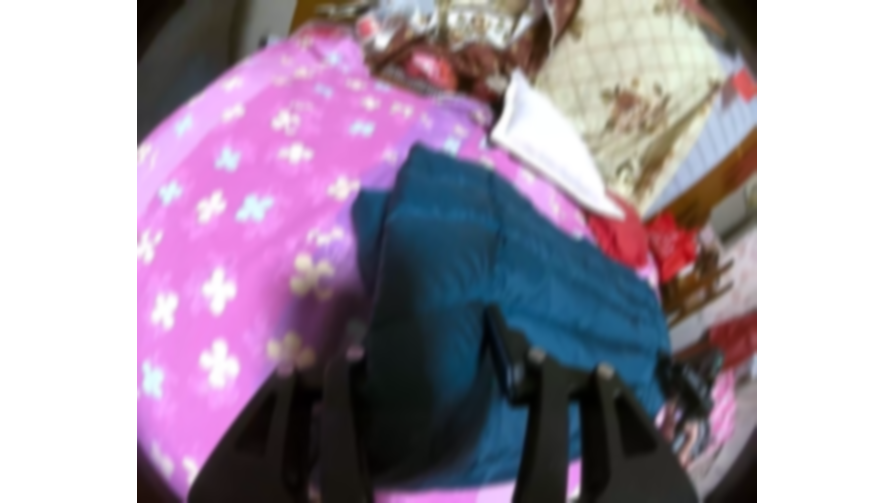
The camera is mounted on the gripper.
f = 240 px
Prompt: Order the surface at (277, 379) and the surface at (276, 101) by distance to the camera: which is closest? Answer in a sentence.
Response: Out of the surface at (277, 379) and the surface at (276, 101), closest to the camera is the surface at (277, 379).

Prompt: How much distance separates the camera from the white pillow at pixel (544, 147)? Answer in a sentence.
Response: The white pillow at pixel (544, 147) has a depth from the camera of 0.463 m.

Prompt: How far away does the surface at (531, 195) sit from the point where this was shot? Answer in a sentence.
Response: The distance from the camera to the surface at (531, 195) is 0.436 m.

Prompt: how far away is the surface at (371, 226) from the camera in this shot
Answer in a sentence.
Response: Relative to the camera, the surface at (371, 226) sits at a depth of 0.221 m.

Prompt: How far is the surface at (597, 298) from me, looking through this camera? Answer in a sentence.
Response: From where the picture was taken, the surface at (597, 298) is about 0.216 m away.

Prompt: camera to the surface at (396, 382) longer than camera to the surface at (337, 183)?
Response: no

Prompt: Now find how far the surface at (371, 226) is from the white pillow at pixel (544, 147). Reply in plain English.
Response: Straight-line distance, the white pillow at pixel (544, 147) to the surface at (371, 226): 0.436 m.

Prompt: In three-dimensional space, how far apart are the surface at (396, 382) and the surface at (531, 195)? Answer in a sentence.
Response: A straight line from the surface at (396, 382) to the surface at (531, 195) would be 0.434 m long.

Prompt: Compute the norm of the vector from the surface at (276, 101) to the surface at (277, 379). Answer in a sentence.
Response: The 3D distance between the surface at (276, 101) and the surface at (277, 379) comes to 0.382 m.

